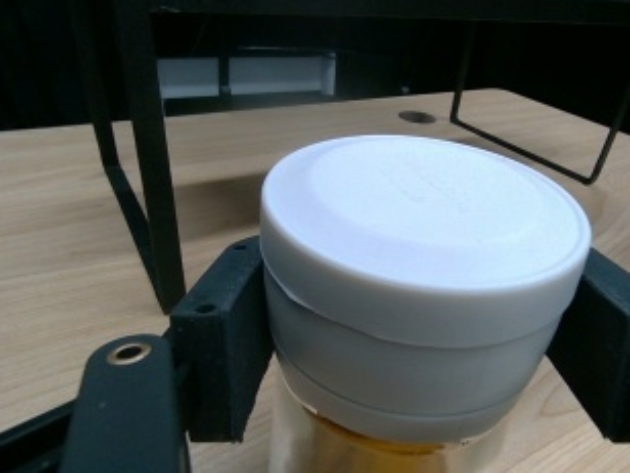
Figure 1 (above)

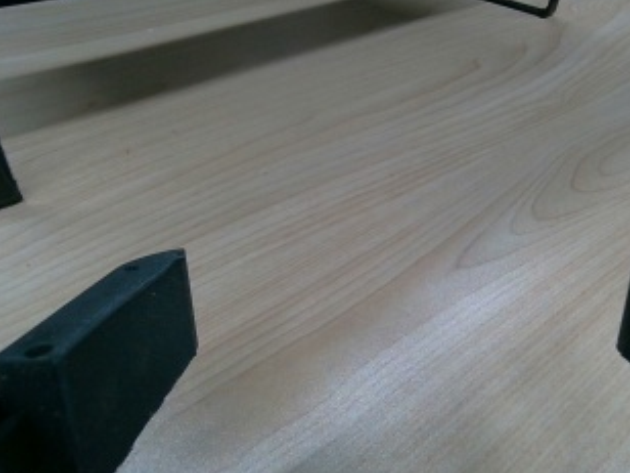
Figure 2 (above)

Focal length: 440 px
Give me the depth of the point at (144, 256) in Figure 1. 9.4 inches
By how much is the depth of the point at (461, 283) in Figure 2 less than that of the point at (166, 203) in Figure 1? 1.9 inches
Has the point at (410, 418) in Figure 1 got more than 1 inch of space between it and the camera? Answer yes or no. yes
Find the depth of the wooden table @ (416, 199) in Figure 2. 7.0 inches
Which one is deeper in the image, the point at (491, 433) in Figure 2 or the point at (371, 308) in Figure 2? the point at (371, 308) in Figure 2
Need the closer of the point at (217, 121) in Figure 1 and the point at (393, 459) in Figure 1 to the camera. the point at (393, 459) in Figure 1
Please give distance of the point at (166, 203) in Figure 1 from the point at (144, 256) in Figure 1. 2.3 inches
